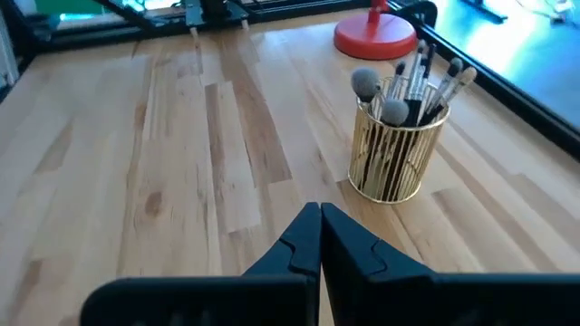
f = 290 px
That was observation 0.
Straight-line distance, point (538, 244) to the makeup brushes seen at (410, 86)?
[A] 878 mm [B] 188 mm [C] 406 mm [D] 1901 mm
B
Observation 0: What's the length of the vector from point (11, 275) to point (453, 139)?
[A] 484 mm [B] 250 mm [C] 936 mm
A
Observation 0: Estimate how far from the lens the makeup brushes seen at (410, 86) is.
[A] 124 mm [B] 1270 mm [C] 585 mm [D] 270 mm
D
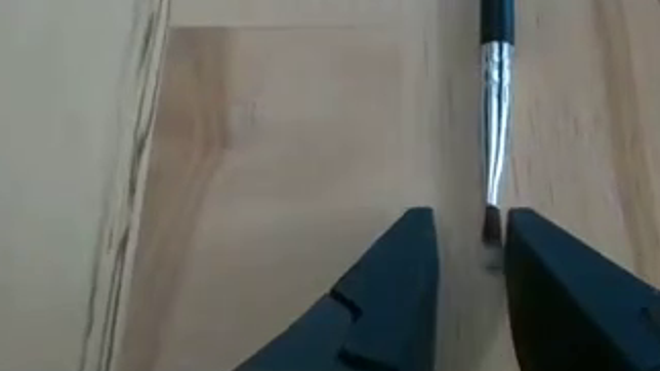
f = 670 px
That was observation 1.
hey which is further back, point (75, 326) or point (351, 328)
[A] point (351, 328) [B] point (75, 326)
B
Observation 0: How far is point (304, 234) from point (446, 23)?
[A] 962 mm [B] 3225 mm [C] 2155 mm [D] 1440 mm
B
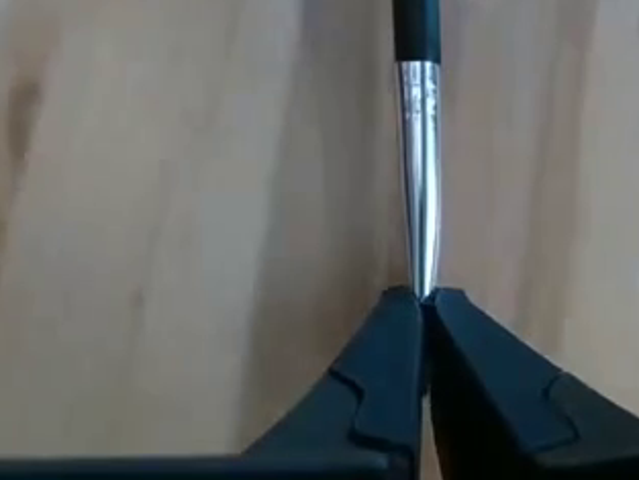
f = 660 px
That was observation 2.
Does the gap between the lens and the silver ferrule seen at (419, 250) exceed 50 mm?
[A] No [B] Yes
B
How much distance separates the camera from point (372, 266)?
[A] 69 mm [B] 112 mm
B
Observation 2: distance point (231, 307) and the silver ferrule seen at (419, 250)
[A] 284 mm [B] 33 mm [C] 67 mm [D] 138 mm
B
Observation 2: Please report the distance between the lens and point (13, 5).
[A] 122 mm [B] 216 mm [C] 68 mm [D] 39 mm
A
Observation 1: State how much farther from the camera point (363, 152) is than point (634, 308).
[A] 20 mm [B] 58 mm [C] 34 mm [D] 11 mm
C
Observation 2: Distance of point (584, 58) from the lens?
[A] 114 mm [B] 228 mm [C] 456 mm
A
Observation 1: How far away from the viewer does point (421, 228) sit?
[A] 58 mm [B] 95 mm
B
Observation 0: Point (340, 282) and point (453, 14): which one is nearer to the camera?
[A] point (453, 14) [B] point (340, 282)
B
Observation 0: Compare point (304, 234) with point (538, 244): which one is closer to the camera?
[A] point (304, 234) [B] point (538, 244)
A
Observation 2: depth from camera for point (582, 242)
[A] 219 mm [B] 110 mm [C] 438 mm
B
